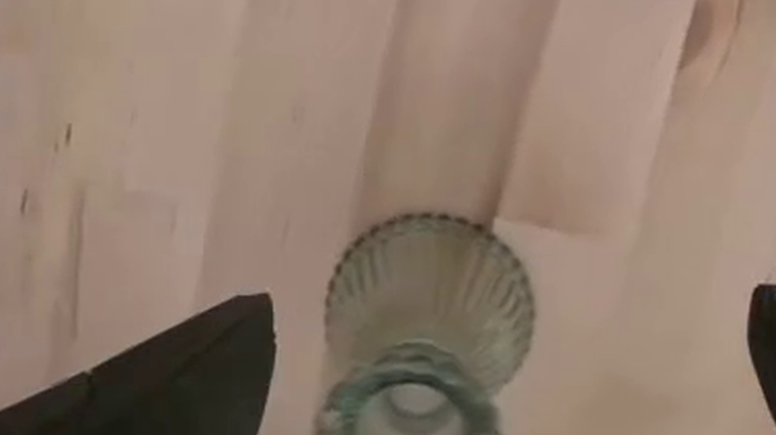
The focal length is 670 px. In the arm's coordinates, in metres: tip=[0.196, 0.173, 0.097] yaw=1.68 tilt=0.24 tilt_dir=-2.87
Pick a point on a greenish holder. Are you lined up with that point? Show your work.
Greenish holder: at (417, 366)
Going straight down, the gripper lands at: (502, 218)
Gap right in the image ≈ -0.019 m
Gap up in the image ≈ -0.019 m
Image right, in the arm's axes = (cos(yaw), sin(yaw)) = (cos(1.68), sin(1.68)) = (-0.109, 0.994)
Image up, in the arm's axes = (-sin(yaw), cos(yaw)) = (-0.994, -0.109)
Move = gap right × image right + gap up × image up = -0.019 × (-0.109, 0.994) + (-0.019) × (-0.994, -0.109) = (0.021, -0.017) m
Target = tip + move = (0.196, 0.173) + (0.021, -0.017) = (0.217, 0.156) m
Distance to move = √(0.021² + (-0.017)²) = 0.027 m
Lined up (within 0.02 m)? 0.027 ≥ 0.02, so no
